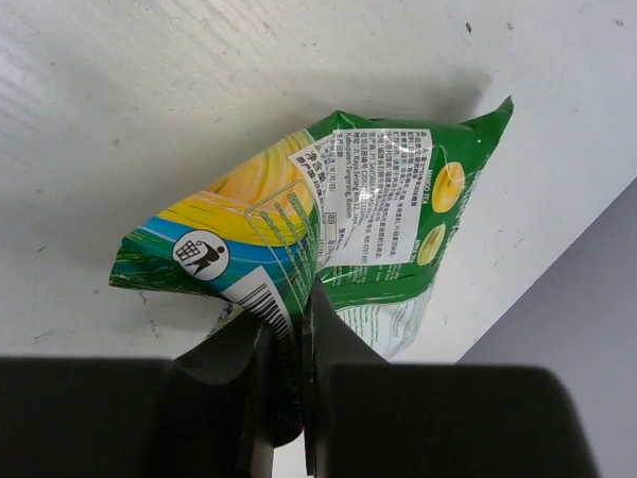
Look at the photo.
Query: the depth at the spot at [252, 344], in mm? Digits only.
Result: 85
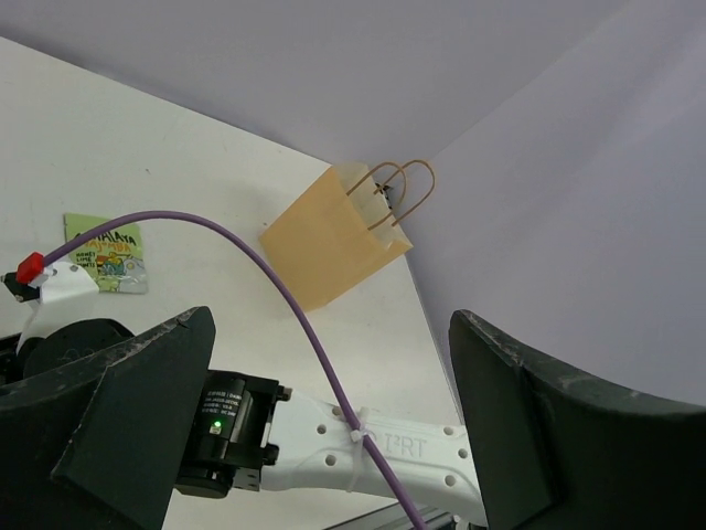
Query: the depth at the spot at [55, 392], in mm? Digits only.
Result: 75
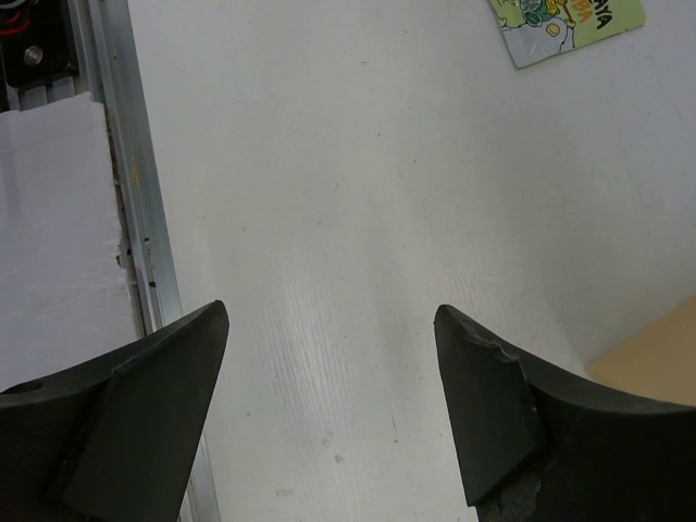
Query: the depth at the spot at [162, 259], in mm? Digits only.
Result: 376
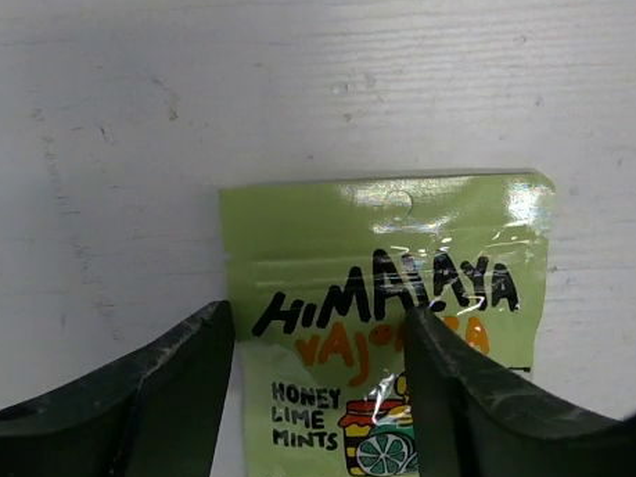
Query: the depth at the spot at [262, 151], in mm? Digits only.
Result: 141
